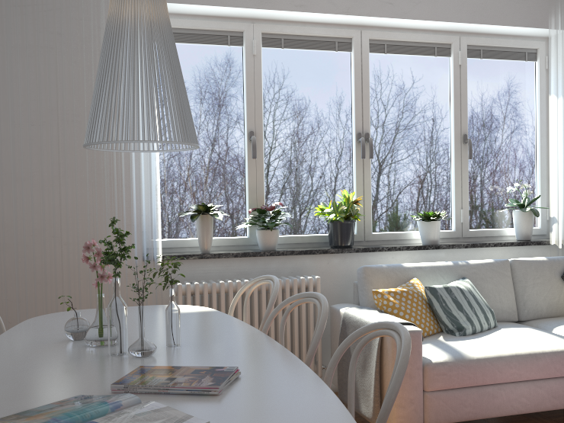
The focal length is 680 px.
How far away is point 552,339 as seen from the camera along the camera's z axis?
3.65 metres

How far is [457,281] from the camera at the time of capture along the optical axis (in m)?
4.07

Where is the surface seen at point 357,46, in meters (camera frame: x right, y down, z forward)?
(0.52, -1.13, 4.64)

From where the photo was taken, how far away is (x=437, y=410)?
331 cm

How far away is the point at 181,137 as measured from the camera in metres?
1.69

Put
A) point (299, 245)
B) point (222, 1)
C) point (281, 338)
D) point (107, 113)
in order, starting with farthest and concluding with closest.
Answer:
point (299, 245), point (222, 1), point (281, 338), point (107, 113)

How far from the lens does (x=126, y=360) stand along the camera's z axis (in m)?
1.99

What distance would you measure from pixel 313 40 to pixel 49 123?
5.92 feet

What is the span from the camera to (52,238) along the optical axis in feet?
12.8

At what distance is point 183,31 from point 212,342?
2.70m

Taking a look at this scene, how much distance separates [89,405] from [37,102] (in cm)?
280

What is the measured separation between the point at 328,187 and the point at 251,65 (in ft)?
3.15

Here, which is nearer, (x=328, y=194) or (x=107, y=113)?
(x=107, y=113)

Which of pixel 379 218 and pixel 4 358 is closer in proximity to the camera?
pixel 4 358

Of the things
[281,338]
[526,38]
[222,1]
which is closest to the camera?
[281,338]

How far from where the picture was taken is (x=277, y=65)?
454cm

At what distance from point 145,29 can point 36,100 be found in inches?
94.6

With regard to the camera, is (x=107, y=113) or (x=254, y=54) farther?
(x=254, y=54)

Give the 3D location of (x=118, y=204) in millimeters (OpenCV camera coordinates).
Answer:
(-944, -39, 3951)

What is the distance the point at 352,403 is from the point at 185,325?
1005 mm

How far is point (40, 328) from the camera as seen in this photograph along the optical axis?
2576 mm

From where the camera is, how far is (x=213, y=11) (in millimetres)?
4296

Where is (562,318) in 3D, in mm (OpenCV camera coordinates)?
(1808, 687, 4270)
